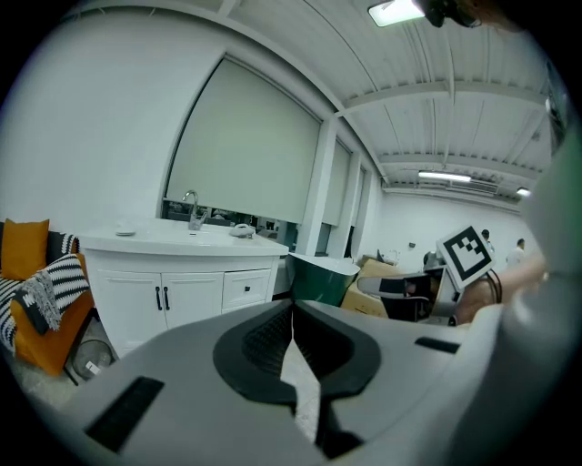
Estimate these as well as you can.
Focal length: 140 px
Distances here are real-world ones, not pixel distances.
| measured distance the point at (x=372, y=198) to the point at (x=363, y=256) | 1.5 m |
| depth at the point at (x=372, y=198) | 3.2 m |
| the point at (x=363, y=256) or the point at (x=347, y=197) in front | The point at (x=347, y=197) |
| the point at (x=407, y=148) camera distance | 2.2 m |
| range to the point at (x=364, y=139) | 2.2 m |
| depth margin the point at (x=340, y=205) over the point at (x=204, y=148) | 1.6 m |
